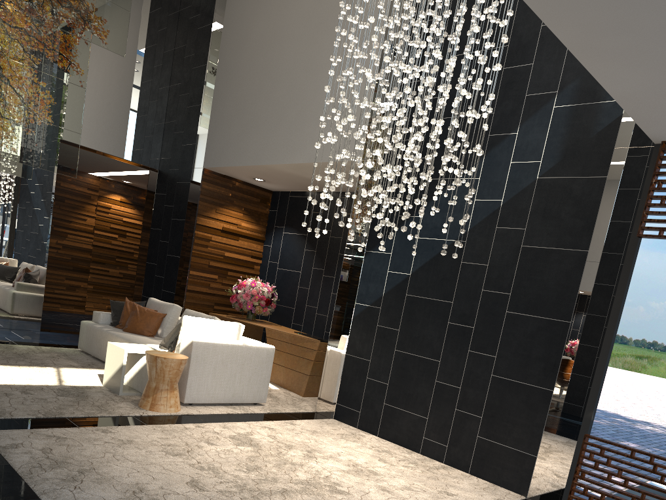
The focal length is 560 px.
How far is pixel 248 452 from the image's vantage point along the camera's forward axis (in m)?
4.23

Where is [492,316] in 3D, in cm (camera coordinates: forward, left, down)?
(494, -140, 57)

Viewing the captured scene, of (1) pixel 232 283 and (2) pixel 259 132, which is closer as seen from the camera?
(2) pixel 259 132

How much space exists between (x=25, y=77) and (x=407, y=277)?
5350 millimetres

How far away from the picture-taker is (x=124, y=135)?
30.7ft

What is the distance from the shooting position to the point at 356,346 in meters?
5.98

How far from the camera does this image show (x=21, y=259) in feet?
27.3

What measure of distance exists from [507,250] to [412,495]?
2.27 m

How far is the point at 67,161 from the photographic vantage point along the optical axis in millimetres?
7873

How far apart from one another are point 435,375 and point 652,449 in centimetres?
193

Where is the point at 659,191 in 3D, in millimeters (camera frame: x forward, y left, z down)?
(4162, -2288, -396)

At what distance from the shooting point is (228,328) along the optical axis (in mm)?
5934

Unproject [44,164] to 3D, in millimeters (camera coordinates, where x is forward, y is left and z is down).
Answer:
(7684, 3685, -1048)

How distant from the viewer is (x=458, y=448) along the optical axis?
4.87m

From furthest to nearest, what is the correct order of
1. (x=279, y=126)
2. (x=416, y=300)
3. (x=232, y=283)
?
1. (x=232, y=283)
2. (x=279, y=126)
3. (x=416, y=300)

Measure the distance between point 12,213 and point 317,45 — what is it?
4.77 metres

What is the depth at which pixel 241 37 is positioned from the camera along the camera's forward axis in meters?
8.53

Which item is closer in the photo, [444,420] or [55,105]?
[444,420]

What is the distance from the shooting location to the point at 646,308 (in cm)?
409

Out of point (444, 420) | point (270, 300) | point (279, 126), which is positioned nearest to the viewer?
point (444, 420)

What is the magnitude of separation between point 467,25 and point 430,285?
7.77 feet

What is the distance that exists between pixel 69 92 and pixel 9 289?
2843 mm

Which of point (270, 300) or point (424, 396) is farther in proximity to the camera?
point (270, 300)
